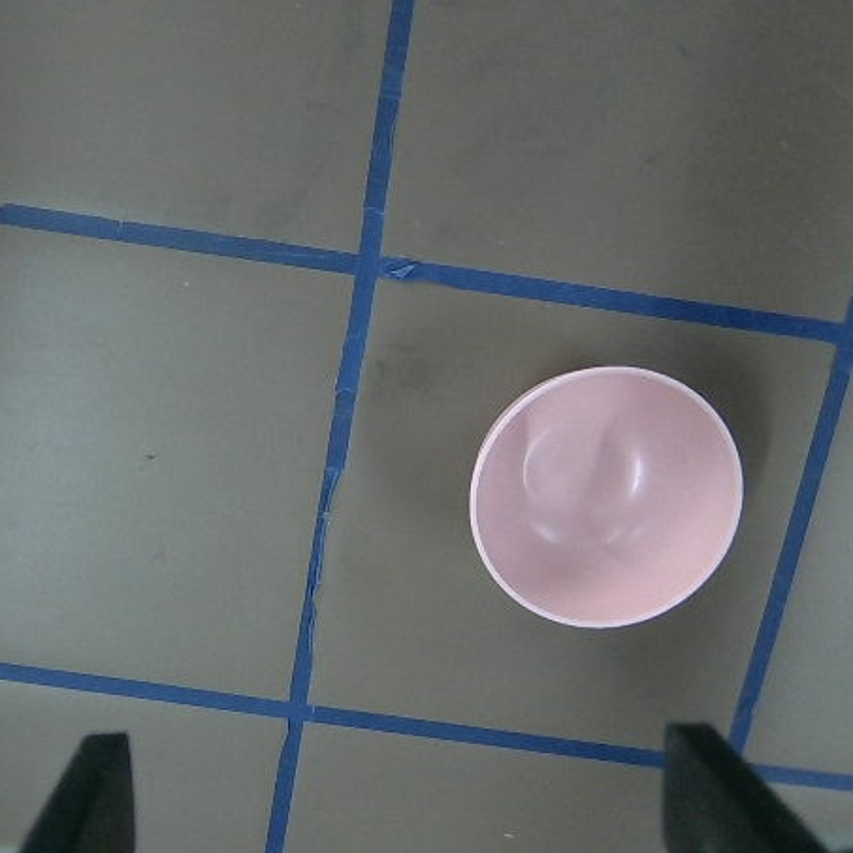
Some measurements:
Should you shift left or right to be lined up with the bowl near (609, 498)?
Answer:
Right
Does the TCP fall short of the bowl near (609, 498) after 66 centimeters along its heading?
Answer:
No
